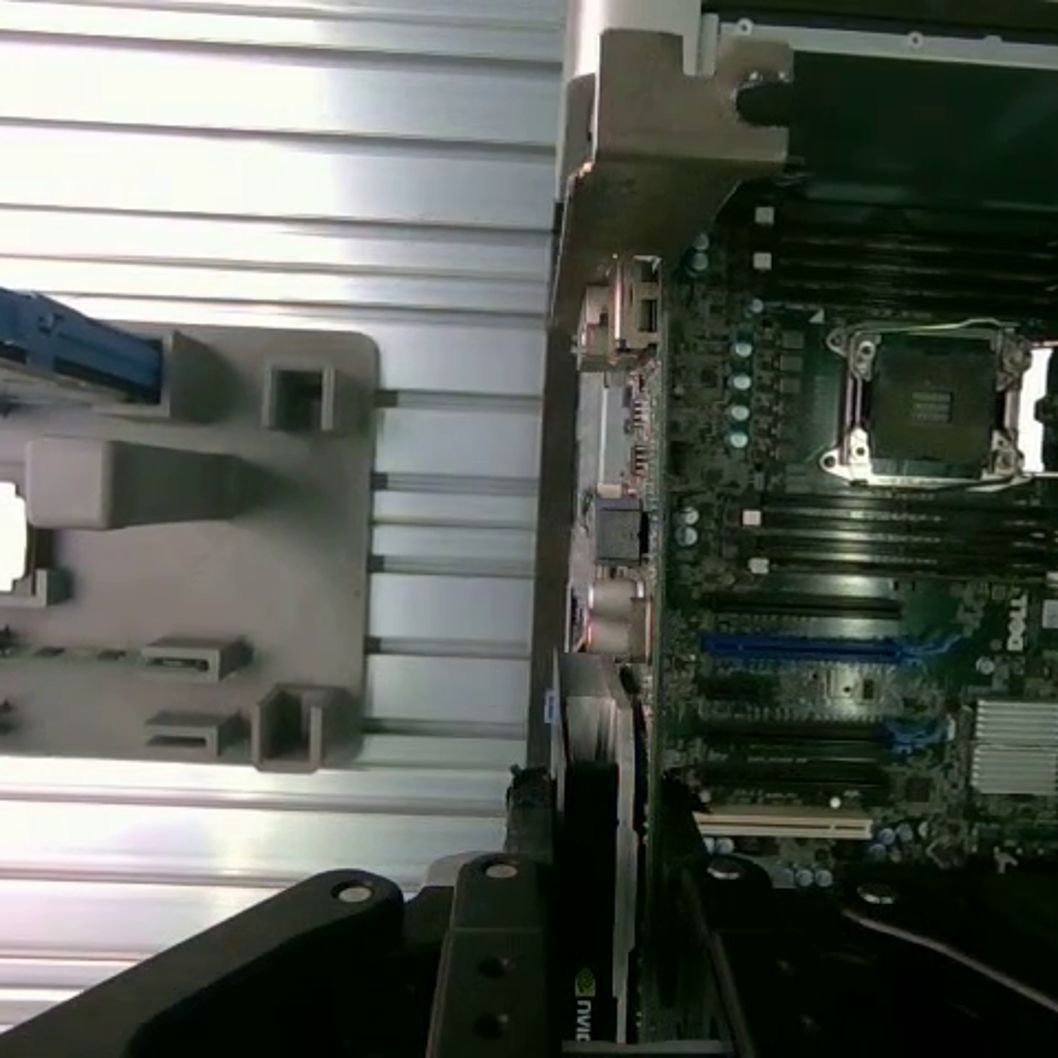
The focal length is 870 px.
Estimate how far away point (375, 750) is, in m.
0.424
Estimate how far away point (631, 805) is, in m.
0.125
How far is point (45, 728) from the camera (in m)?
0.410
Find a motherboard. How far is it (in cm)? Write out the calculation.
Location: (929, 474)
Edges: (875, 863), (948, 214)
Size in the image = √((948 - 875)² + (863 - 214)²) = 653 px
True size ≈ 30.3 cm
Distance from the camera = focal length × true size / size in the image = 870 × 30.3 / 653 = 40.4 cm
